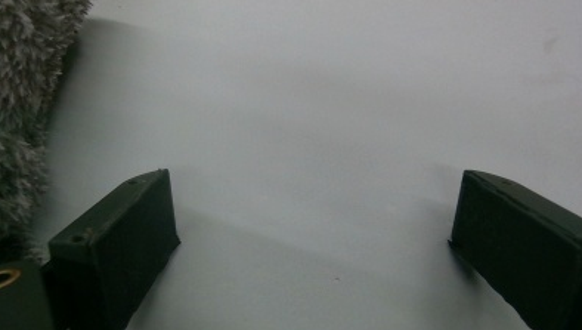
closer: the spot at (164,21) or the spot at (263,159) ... the spot at (263,159)
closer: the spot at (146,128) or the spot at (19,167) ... the spot at (19,167)
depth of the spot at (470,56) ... 141 mm
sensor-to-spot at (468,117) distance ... 126 mm
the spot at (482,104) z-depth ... 129 mm
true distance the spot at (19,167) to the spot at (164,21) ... 97 mm
